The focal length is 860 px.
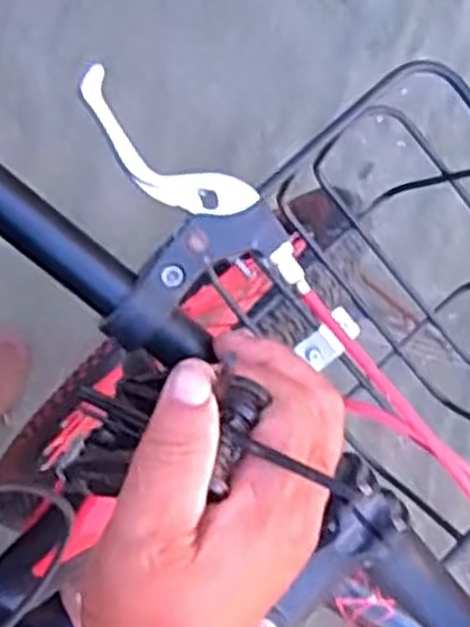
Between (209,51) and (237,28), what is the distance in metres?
0.053

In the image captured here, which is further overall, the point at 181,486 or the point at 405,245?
the point at 405,245

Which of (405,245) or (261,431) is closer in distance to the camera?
(261,431)

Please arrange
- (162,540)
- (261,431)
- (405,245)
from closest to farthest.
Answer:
(162,540) → (261,431) → (405,245)

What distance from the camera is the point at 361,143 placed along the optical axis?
122.2 centimetres

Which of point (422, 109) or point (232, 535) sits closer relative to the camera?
point (232, 535)

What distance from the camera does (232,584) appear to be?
0.300 meters

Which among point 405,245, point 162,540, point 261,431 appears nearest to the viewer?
point 162,540

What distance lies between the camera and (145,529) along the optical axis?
28.9cm

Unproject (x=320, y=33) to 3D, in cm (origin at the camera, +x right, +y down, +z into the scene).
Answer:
(12.6, -41.7, 124.6)

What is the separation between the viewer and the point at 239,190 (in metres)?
0.360

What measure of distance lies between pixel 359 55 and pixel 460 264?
1.116 ft

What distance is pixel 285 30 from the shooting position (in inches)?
49.74

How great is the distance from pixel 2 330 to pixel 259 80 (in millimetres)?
505

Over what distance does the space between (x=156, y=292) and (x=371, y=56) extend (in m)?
0.972

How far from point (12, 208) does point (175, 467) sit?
12.7 cm

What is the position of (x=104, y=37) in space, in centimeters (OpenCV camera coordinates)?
(-19.0, -40.5, 125.2)

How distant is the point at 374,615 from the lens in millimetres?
588

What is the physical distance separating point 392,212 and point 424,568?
0.819 m

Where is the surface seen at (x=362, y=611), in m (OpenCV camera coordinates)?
(0.087, 0.201, 0.586)

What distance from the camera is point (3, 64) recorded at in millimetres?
1269

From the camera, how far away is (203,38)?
1.239 metres

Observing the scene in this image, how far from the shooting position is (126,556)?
0.951 ft
